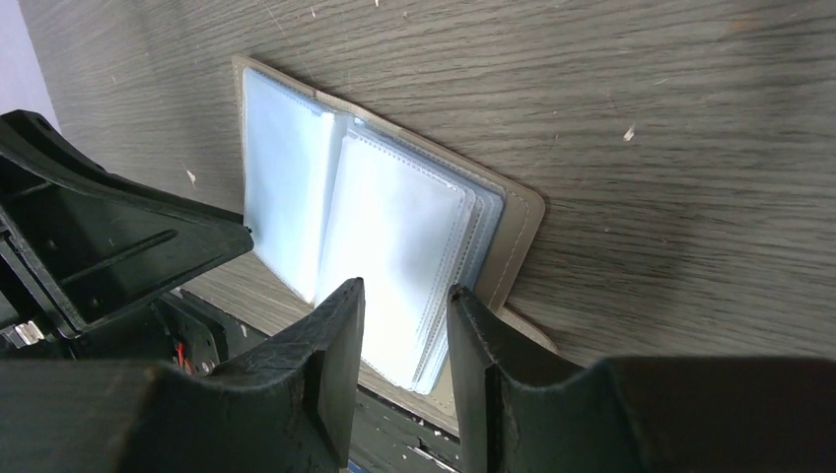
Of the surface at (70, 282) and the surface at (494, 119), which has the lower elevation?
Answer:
The surface at (494, 119) is lower.
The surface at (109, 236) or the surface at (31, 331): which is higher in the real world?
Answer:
The surface at (31, 331) is higher.
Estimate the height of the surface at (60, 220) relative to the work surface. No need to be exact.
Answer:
It's 0.08 meters up.
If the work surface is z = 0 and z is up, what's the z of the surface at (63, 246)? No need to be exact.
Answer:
It's 0.09 meters up.
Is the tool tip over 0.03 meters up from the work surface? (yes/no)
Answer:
no
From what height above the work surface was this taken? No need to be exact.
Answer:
The camera is at 0.12 meters.
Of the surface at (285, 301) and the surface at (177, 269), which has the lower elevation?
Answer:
The surface at (285, 301) is lower.
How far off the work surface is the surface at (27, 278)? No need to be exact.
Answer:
Its height is 0.10 meters.
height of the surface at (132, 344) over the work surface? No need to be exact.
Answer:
It's 0.04 meters up.
